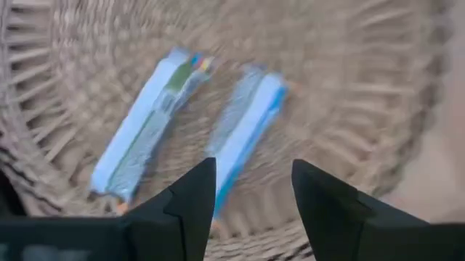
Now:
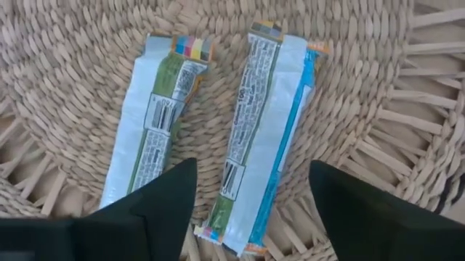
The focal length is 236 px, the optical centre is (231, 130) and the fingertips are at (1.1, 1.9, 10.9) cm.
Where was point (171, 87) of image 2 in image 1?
[179, 87]
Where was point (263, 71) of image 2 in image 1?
[246, 92]
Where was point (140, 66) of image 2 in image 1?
[161, 65]
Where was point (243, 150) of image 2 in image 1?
[219, 145]
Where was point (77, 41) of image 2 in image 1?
[118, 36]
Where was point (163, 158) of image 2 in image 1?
[159, 135]
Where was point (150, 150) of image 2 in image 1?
[151, 127]
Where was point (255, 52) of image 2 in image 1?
[244, 78]
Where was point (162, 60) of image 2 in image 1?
[179, 65]
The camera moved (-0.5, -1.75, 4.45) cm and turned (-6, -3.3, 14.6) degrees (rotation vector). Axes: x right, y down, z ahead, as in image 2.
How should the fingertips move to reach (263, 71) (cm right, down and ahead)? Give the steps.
Match in image 1: (246, 92)
Lens distortion: small
Without the rotation = (246, 92) rotated by (6, 3.3, -14.6) degrees = (247, 62)
Disparity in x = 247 - 263 = -16 px
Pixels from centre = 247 - 231 = 16 px
Depth = (focal length × move right - pixels from centre × move ahead) / disparity = (236 × (-0.5) - 16 × 4.45) / (-16) = (-118 - 71.2) / (-16) = -189.2 / (-16) = 11.8 cm
Right of the camera = (x - centre x) × depth / focal length = (263 - 231) × 11.8 / 236 = 1.6 cm
Down from the camera = (y - centre y) × depth / focal length = (71 - 130) × 11.8 / 236 = -3.0 cm
Offset = (right, down, depth) - fingertips = (1.6, -3.0, 11.8) - (1.1, 1.9, 10.9) = (0.5, -4.9, 0.9) cm
Would closing now pinch that exact spot? no
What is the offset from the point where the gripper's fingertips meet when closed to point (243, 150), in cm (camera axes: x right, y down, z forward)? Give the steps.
Match in image 1: (219, 145)
Lens distortion: small
Without the rotation = (219, 145) rotated by (6, 3.3, -14.6) degrees = (234, 121)
Disparity in y = 121 - 150 = -29 px
Pixels from centre = 121 - 130 = -9 px
Depth = (focal length × move down - pixels from centre × move ahead) / disparity = (236 × (-1.75) - (-9) × 4.45) / (-29) = (-413 - (-40.05)) / (-29) = -372.95 / (-29) = 12.9 cm
Right of the camera = (x - centre x) × depth / focal length = (243 - 231) × 12.9 / 236 = 0.7 cm
Down from the camera = (y - centre y) × depth / focal length = (150 - 130) × 12.9 / 236 = 1.1 cm
Offset = (right, down, depth) - fingertips = (0.7, 1.1, 12.9) - (1.1, 1.9, 10.9) = (-0.4, -0.8, 2.0) cm
Would closing now pinch that exact spot? no
